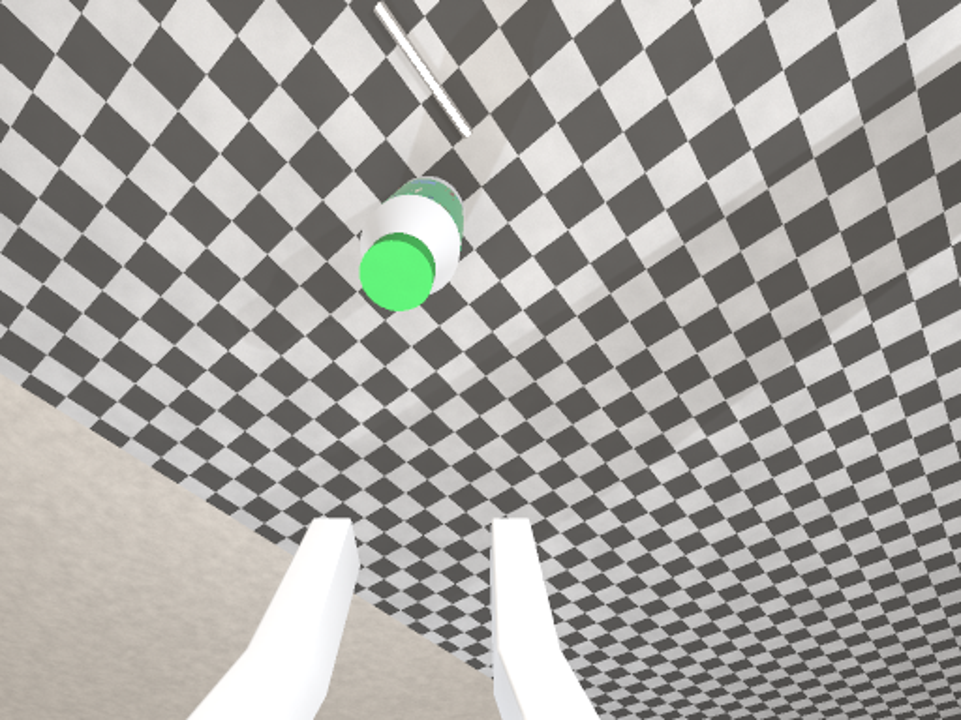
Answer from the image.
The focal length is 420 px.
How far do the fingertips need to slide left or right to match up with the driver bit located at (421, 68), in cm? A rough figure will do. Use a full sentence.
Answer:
Lining my fingers up with the driver bit located at (421, 68) takes a sideways move of 2 centimetres left.
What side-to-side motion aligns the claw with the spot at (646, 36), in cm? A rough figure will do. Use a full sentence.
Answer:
The arm's lateral step to align the jaws with the spot at (646, 36) is 11 centimetres right.
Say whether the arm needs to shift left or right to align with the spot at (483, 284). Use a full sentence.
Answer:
To line up with the spot at (483, 284), the gripper must shift right.
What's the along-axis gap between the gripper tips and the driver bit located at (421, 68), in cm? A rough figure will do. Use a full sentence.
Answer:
Depth-wise, along the approach, the driver bit located at (421, 68) lies in front of the fingers by 23 centimetres.
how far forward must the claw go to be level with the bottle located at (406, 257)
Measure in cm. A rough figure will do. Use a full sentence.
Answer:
In the pointing direction, the distance still to close between the jaws and the bottle located at (406, 257) is 11 centimetres.
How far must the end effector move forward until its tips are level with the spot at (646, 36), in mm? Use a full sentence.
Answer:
The gripper's remaining advance to be level with the spot at (646, 36) is 237 millimetres.
